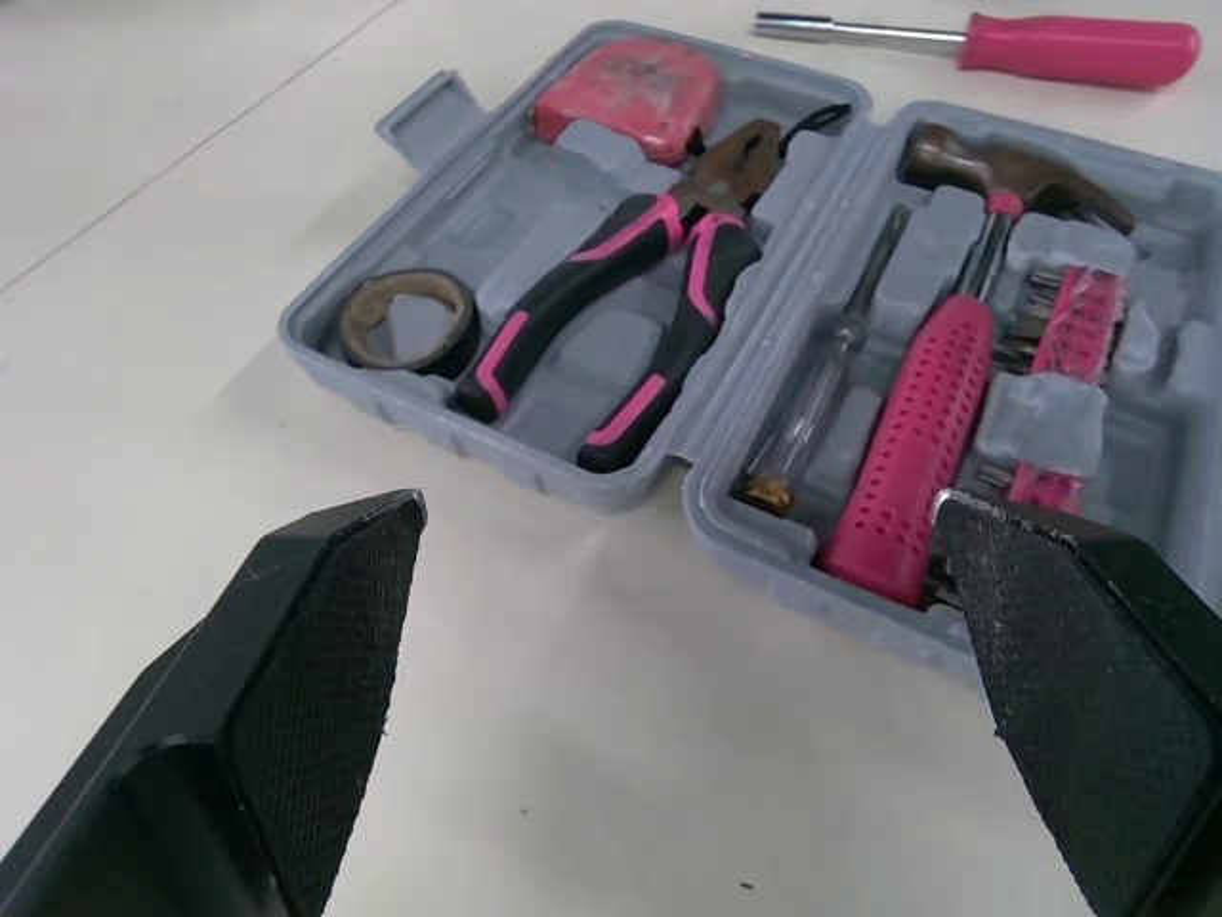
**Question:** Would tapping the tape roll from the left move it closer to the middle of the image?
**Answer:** yes

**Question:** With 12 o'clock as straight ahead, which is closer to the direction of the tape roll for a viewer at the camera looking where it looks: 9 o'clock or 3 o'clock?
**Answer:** 9 o'clock

